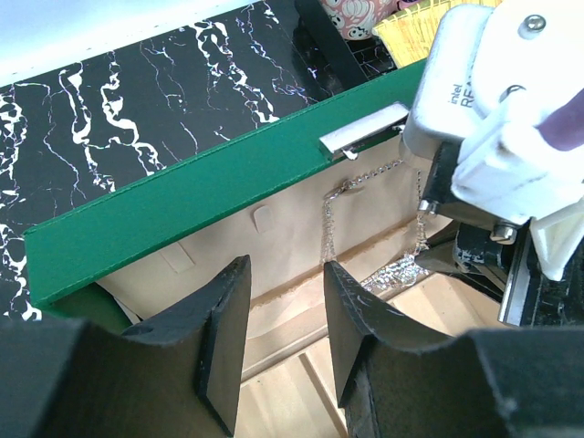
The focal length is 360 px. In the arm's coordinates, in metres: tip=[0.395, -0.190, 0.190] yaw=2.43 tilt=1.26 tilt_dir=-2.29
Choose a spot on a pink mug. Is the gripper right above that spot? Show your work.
Pink mug: at (353, 17)
Spot straight below the gripper: (286, 299)
Error right in the image ≈ 0.066 m
Error up in the image ≈ 0.299 m
Image right, in the arm's axes = (cos(yaw), sin(yaw)) = (cos(2.43), sin(2.43)) = (-0.757, 0.653)
Image up, in the arm's axes = (-sin(yaw), cos(yaw)) = (-0.653, -0.757)
Move = error right × image right + error up × image up = 0.066 × (-0.757, 0.653) + 0.299 × (-0.653, -0.757) = (-0.245, -0.183) m
Target = tip + move = (0.395, -0.190) + (-0.245, -0.183) = (0.150, -0.373) m
Length of the move = √((-0.245)² + (-0.183)²) = 0.306 m
Lined up (within 0.02 m)? 0.306 ≥ 0.02, so no
